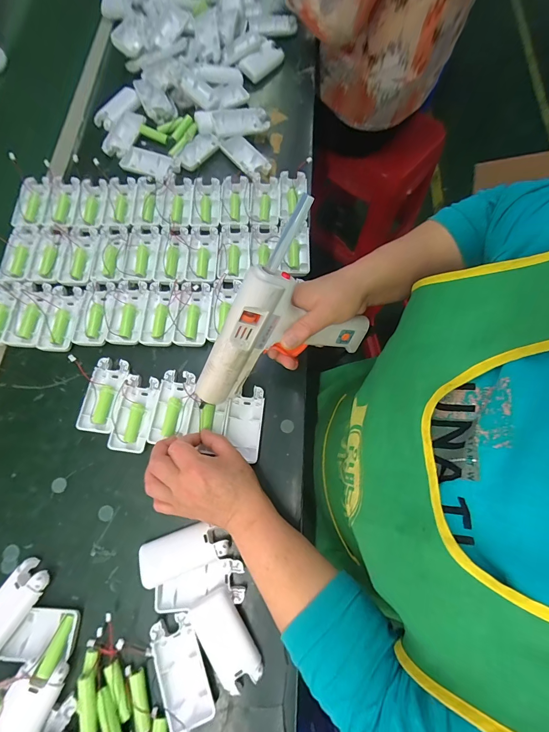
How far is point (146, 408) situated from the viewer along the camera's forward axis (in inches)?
16.83

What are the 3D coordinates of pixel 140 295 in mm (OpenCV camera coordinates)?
(-196, -103, 477)

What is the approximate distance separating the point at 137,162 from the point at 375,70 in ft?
2.10

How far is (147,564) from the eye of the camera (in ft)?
1.16

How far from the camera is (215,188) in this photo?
0.55 m

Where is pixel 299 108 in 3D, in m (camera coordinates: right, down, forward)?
(0.050, -0.506, 0.643)

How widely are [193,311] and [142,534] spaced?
0.949 feet

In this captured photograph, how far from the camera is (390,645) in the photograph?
0.30 meters

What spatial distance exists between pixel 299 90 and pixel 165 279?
1.651ft

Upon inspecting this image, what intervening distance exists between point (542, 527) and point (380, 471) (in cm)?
11.6

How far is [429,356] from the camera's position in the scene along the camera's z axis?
276mm

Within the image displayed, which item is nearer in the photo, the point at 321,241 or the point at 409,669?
the point at 409,669

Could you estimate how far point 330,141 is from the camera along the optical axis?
0.95 meters

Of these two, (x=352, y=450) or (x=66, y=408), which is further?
(x=66, y=408)

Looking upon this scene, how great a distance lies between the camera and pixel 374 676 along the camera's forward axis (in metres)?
0.28

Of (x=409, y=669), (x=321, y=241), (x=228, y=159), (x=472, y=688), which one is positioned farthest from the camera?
(x=321, y=241)

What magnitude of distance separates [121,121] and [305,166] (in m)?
0.35

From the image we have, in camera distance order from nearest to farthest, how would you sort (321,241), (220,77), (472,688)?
(472,688)
(220,77)
(321,241)

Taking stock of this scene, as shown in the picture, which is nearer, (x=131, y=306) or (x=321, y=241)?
(x=131, y=306)

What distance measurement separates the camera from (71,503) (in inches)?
15.60

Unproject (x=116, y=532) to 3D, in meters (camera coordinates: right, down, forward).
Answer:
(-0.187, 0.196, 0.387)

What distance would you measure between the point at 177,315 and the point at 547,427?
41.8 cm

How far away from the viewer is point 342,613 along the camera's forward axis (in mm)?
309
